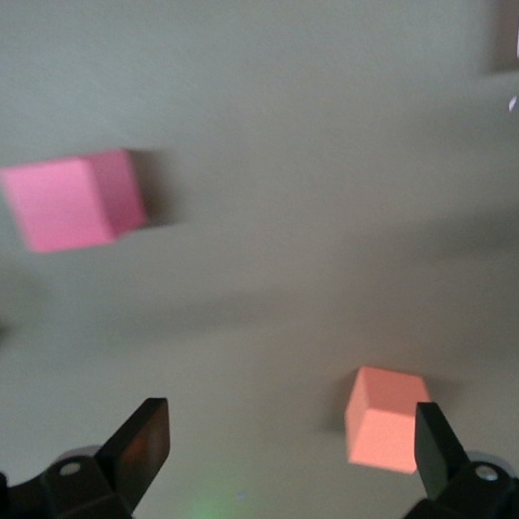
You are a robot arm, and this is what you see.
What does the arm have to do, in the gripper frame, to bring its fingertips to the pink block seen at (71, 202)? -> Left: 15.8 centimetres, up: 9.3 centimetres, forward: 12.7 centimetres
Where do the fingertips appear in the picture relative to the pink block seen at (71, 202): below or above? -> Below
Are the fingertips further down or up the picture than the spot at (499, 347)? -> Down
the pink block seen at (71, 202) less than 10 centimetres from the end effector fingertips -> Nope
